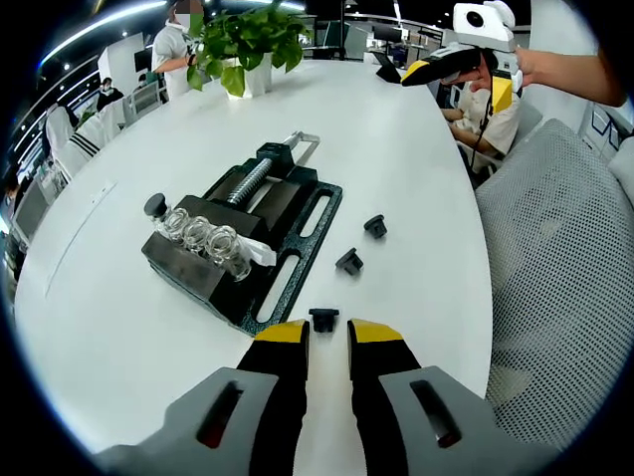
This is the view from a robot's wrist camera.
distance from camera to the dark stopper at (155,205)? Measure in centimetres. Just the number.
11.1
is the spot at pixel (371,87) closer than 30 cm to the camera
No.
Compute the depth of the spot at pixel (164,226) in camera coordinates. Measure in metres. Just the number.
0.115
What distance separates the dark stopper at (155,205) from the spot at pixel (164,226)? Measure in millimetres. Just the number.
16
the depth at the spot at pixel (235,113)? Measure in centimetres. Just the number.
39.2
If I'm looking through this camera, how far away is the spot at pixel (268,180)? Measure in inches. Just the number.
7.3
